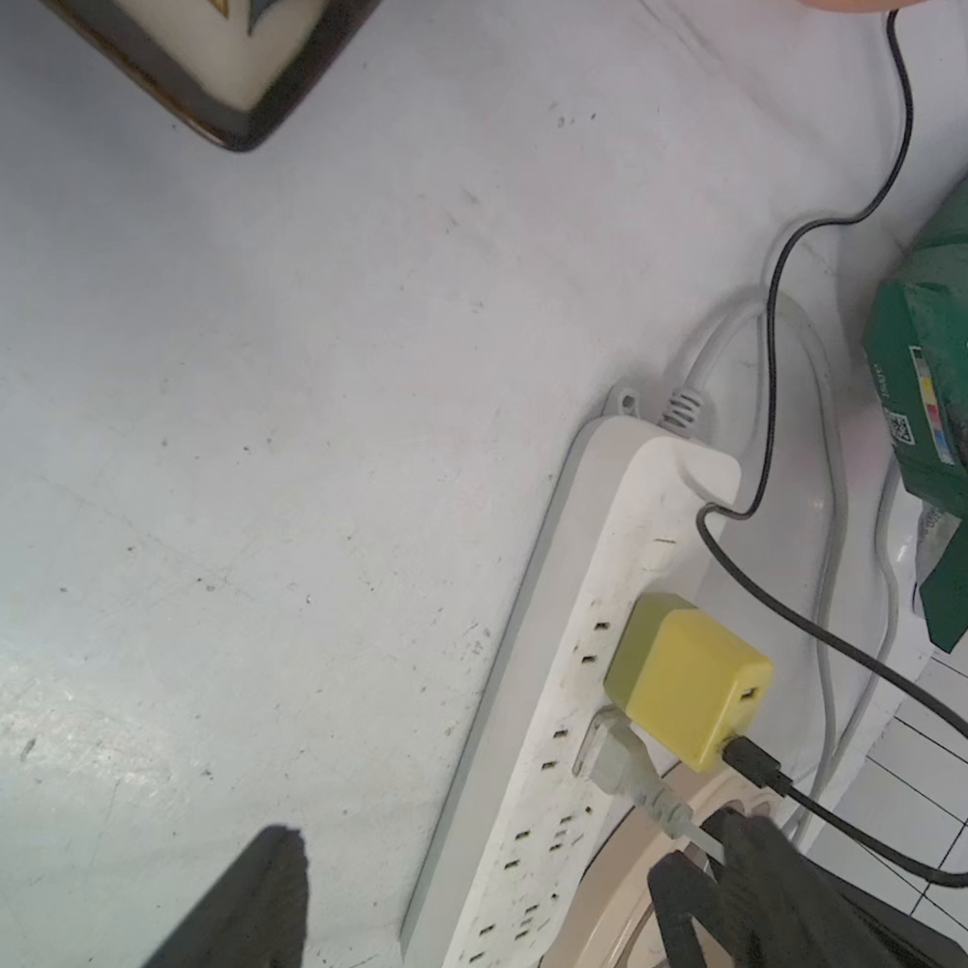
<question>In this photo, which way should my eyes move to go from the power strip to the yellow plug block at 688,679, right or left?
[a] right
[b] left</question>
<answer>a</answer>
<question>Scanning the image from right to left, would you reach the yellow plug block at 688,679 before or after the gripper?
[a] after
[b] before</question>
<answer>b</answer>
